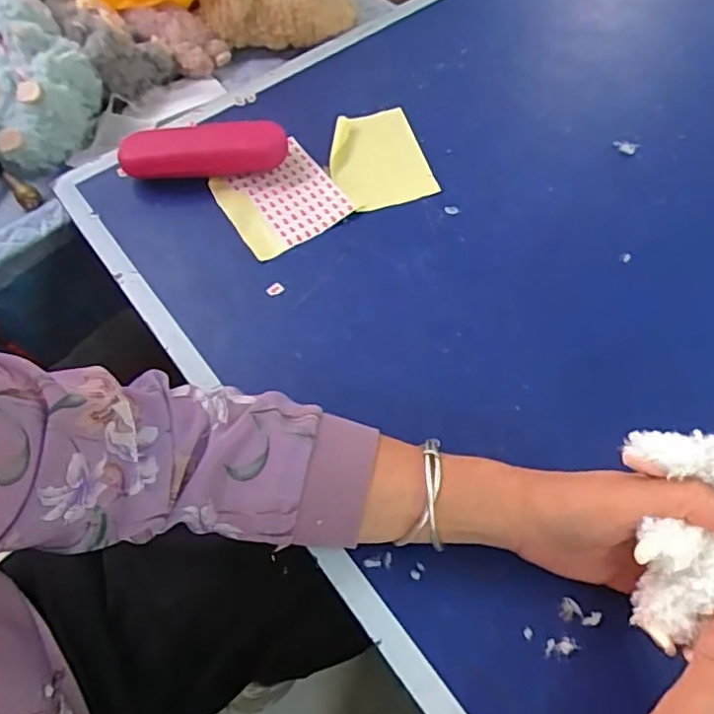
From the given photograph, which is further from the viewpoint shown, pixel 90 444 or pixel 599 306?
pixel 599 306

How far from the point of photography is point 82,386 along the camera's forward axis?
33.2 centimetres

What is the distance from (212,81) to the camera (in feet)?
2.104

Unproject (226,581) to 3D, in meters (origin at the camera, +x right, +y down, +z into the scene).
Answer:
(-0.104, 0.178, 0.469)

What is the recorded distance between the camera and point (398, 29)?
0.658m

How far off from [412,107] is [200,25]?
0.259m

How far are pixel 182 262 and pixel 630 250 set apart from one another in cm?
38.2

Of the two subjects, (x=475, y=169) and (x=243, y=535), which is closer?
(x=243, y=535)

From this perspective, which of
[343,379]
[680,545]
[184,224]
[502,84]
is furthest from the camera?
[502,84]

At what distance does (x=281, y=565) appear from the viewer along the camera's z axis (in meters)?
0.465

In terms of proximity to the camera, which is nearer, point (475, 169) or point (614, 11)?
point (475, 169)

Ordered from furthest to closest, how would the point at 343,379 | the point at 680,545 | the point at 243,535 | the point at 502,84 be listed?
the point at 502,84, the point at 343,379, the point at 243,535, the point at 680,545

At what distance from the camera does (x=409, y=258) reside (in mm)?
503

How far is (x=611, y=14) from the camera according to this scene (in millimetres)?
657

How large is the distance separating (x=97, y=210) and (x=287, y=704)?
68.7 centimetres

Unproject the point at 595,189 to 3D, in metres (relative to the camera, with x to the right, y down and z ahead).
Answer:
(0.218, -0.153, 0.542)

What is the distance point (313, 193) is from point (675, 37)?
433mm

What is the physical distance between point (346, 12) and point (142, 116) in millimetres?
244

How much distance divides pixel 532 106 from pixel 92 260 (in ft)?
1.548

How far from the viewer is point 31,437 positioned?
0.282 m

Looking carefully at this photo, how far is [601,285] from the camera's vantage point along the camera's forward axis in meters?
0.493

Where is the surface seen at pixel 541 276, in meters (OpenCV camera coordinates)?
(0.156, -0.068, 0.499)

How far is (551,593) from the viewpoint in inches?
14.41
